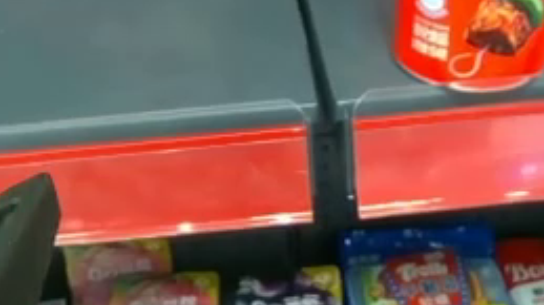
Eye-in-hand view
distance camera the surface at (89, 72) 30.3 cm
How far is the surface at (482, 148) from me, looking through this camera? 27.2 cm
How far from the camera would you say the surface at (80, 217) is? 27.0 cm
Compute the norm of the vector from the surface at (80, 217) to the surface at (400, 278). 43.7 cm
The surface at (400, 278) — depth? 64.9 cm
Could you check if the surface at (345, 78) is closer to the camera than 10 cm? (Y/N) N
